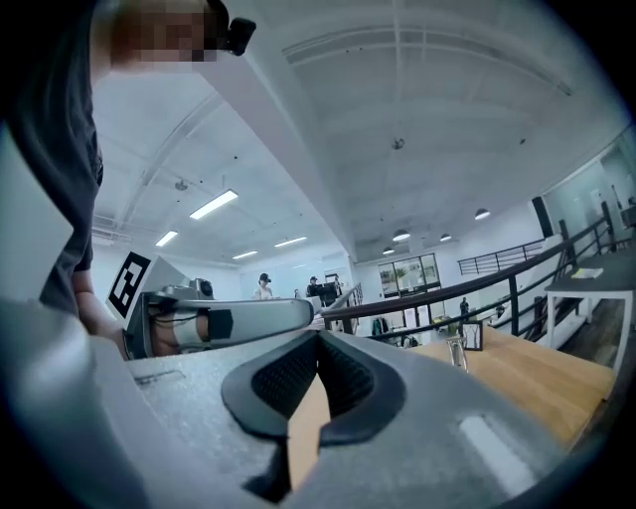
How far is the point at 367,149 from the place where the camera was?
2515 mm

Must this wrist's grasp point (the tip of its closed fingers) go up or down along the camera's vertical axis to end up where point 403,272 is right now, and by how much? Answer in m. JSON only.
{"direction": "down", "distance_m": 0.780}

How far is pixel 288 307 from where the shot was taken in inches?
4.46

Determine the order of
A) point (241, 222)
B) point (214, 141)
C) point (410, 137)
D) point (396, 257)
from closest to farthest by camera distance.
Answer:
point (214, 141), point (410, 137), point (241, 222), point (396, 257)

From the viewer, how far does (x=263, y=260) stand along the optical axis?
19.789 ft

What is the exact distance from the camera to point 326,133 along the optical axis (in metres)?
2.116

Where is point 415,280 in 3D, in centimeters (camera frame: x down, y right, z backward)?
(118.7, 429.9, -592.7)

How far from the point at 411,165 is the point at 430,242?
442.0cm

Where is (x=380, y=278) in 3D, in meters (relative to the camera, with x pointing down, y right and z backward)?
(1.091, 2.690, -6.285)

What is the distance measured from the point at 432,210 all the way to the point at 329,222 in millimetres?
5441

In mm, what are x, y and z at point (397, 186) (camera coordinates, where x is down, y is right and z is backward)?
(-1929, 2211, -3760)

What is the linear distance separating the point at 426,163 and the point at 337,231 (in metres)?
2.901

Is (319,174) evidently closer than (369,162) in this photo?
Yes

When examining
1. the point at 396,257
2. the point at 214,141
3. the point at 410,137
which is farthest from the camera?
the point at 396,257

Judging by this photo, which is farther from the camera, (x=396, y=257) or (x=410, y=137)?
(x=396, y=257)

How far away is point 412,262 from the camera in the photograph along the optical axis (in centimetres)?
611.1

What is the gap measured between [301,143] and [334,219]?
138.8 centimetres

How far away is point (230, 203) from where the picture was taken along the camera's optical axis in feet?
11.427

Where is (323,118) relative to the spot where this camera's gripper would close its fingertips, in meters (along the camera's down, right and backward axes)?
(-2.147, 0.073, -1.738)

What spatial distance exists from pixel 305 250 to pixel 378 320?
5521 millimetres

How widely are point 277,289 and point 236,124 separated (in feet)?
17.187

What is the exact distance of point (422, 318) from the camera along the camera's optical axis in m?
7.075

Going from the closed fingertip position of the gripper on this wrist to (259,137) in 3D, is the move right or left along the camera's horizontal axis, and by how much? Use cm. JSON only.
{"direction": "left", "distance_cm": 36.6}

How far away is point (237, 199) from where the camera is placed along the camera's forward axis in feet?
11.208

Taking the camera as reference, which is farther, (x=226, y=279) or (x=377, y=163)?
(x=226, y=279)

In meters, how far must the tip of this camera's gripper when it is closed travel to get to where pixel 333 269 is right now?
5.442

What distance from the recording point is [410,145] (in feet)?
7.835
